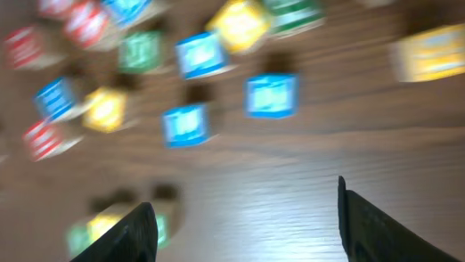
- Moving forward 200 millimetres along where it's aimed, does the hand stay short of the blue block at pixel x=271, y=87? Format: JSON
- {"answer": false}
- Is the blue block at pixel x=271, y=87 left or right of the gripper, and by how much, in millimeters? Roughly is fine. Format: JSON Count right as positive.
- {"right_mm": 22}
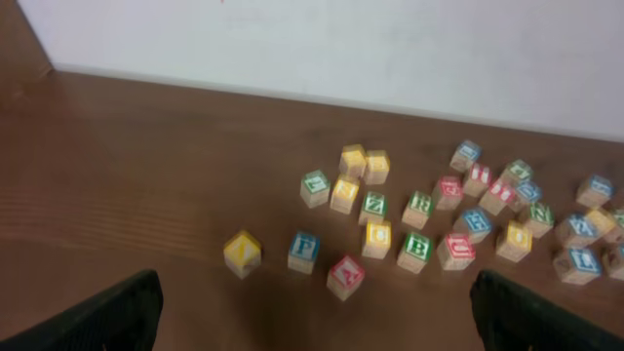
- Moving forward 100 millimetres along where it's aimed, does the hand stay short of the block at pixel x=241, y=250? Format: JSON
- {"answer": true}
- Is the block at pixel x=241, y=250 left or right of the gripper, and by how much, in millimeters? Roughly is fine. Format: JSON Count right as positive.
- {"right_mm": -81}
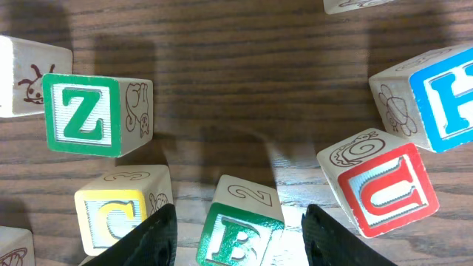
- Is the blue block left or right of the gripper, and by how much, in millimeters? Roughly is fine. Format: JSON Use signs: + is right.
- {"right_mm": 74}
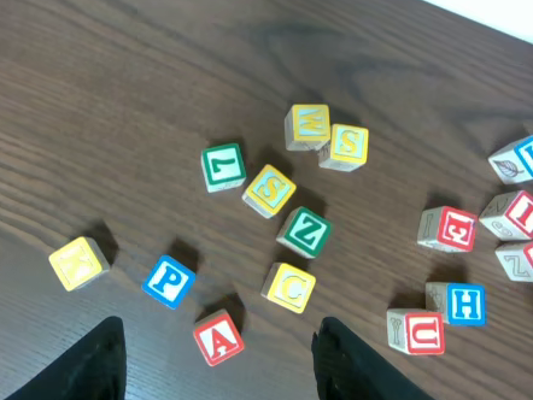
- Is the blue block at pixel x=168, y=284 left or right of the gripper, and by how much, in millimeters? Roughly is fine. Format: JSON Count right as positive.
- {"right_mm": -36}
